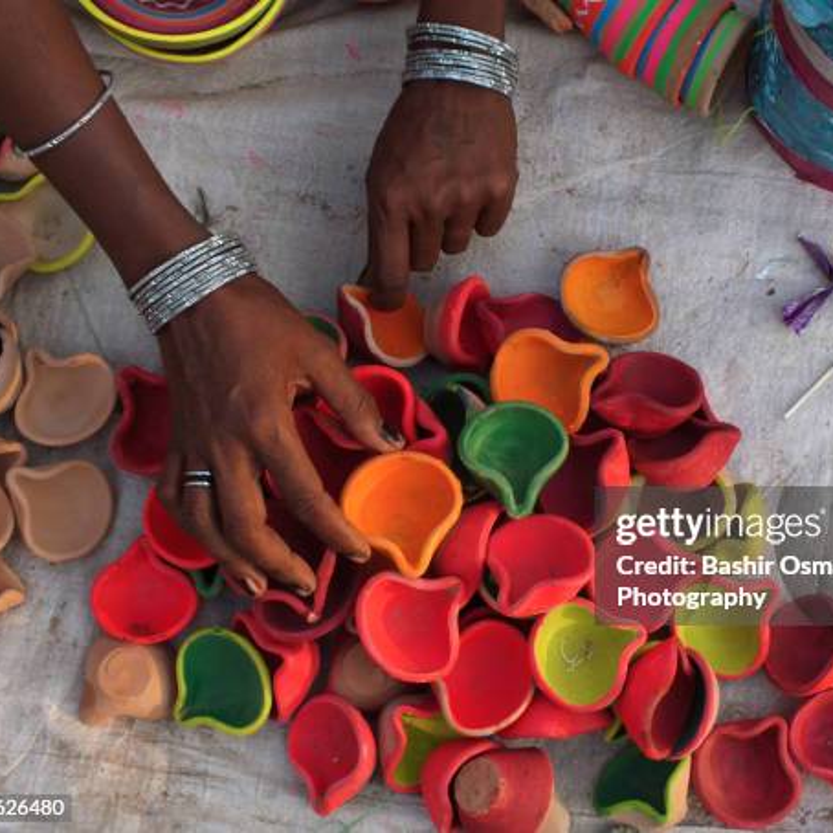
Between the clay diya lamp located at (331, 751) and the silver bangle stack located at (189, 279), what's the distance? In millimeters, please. 276
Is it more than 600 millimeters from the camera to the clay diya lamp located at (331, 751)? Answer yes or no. yes
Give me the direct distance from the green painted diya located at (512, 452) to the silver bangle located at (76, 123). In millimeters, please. 298
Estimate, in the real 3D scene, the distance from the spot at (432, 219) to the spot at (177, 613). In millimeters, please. 270
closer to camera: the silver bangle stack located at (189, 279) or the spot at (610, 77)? silver bangle stack located at (189, 279)
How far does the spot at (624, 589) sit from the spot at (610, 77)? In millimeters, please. 342
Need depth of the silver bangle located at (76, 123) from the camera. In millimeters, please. 943
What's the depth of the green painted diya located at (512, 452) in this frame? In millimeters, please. 1016
